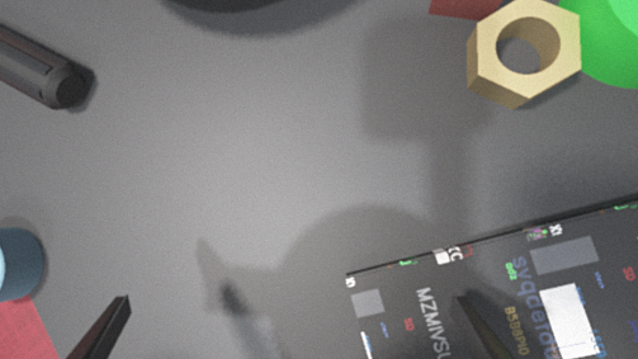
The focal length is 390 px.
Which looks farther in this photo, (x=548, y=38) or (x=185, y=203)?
(x=185, y=203)

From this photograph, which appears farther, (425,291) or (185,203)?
(185,203)

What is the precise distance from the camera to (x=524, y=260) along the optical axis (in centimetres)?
14.5

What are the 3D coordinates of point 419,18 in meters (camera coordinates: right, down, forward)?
(0.041, -0.066, 0.166)

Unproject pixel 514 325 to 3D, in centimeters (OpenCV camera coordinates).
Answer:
(6.8, 5.1, 14.3)

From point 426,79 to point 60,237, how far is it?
18.2 cm

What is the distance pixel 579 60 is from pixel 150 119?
0.560 feet

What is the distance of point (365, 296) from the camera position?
0.494ft

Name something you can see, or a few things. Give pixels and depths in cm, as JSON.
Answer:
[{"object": "nut", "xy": [533, 28], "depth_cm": 15.0}, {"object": "cylinder", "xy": [636, 18], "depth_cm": 12.6}, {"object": "screwdriver", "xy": [5, 55], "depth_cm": 16.7}, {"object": "book", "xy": [551, 308], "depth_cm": 14.2}]

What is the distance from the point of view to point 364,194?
6.42 inches

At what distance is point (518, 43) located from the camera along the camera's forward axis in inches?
6.29

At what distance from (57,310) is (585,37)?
0.802 ft

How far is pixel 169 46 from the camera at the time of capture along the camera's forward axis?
18.0 centimetres

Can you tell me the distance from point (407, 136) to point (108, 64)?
0.472ft

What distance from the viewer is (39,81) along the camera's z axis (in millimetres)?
164

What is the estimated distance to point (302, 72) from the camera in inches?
6.71

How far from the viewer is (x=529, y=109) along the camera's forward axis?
157 millimetres
